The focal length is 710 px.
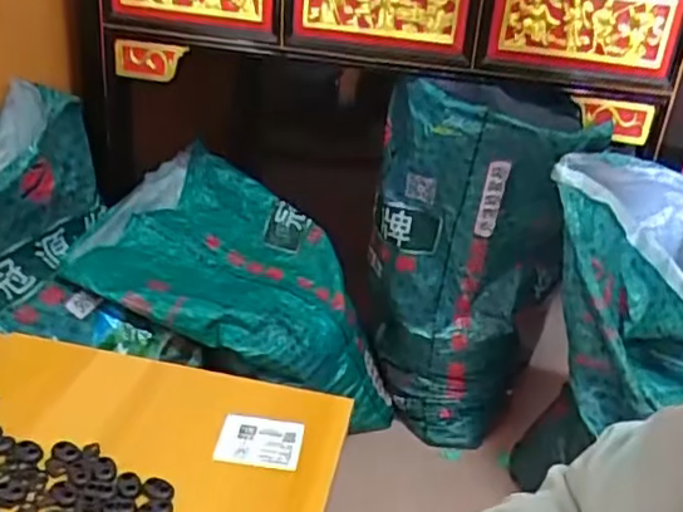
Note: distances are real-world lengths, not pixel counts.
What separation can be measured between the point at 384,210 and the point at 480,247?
16.3cm

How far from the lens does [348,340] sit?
118.7cm

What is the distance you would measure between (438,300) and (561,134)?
0.342 meters

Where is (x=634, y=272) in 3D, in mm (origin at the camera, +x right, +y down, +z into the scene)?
(422, 24, 1027)

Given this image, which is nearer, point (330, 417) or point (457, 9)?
point (330, 417)

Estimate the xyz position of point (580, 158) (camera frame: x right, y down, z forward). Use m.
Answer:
(0.332, -0.135, 0.991)

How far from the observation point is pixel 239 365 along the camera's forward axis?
1109 mm

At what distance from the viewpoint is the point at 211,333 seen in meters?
1.070

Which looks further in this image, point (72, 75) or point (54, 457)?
point (72, 75)

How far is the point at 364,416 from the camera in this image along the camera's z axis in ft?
4.134

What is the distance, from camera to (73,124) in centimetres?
106.2

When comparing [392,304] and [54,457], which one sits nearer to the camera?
[54,457]

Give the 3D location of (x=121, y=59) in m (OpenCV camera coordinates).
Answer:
(-0.350, -0.312, 1.133)

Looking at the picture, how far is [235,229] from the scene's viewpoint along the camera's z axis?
1.276 metres

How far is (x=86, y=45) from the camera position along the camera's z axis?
113.0cm

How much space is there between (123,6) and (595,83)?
70.7 cm

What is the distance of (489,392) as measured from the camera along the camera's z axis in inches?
49.63

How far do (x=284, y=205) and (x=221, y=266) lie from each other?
0.165 meters

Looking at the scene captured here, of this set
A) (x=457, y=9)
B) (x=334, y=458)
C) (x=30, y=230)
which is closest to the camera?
(x=334, y=458)

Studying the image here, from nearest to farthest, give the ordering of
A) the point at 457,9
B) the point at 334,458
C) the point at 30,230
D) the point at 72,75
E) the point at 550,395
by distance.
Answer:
the point at 334,458 → the point at 457,9 → the point at 30,230 → the point at 72,75 → the point at 550,395

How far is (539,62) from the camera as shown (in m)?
0.998

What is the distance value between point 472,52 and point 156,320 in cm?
59.5

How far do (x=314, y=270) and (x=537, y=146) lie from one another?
43.3cm
